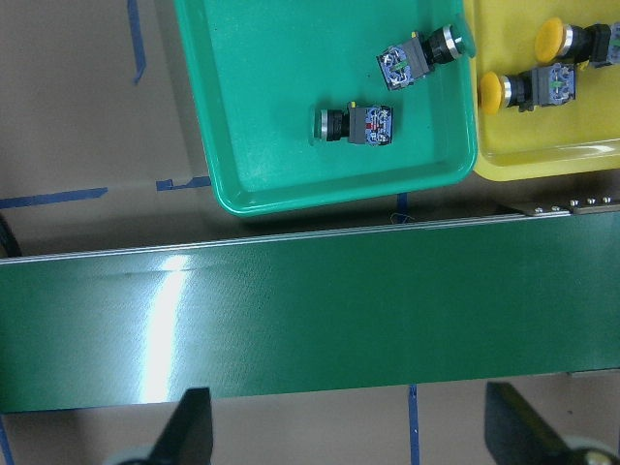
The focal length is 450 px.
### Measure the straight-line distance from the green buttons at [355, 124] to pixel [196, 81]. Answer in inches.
6.0

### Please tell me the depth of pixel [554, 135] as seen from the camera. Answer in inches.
17.4

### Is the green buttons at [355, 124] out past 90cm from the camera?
No.

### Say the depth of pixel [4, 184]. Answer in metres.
0.466

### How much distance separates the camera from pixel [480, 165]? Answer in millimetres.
423

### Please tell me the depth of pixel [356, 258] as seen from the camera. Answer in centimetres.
40.0

